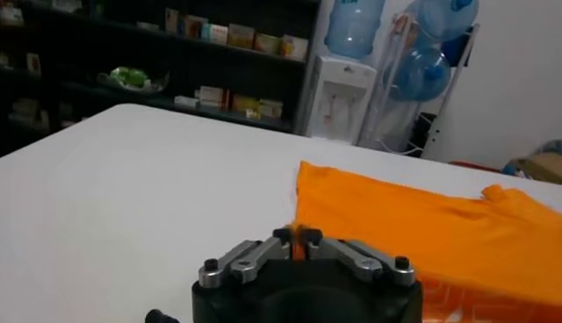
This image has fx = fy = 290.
Q: How far into the scene is pixel x=544, y=117, counting from the camera? I need it in feet.
A: 6.3 ft
Q: In this picture, how far from the camera is pixel x=340, y=58? I need it in feet.
A: 5.0 ft
Q: Along the viewing direction, how far away is pixel x=461, y=102? I need it in feet.
A: 6.2 ft
Q: Between pixel x=34, y=269 and pixel x=119, y=138, how much farther out is the latter? I need it in feet.
A: 0.7 ft
Q: Which one is closer to the lens, pixel x=526, y=60 or pixel x=23, y=25, in this image?
A: pixel x=23, y=25
Q: Say how far pixel x=23, y=25 is from pixel x=340, y=58. I need it in feet.
A: 5.1 ft
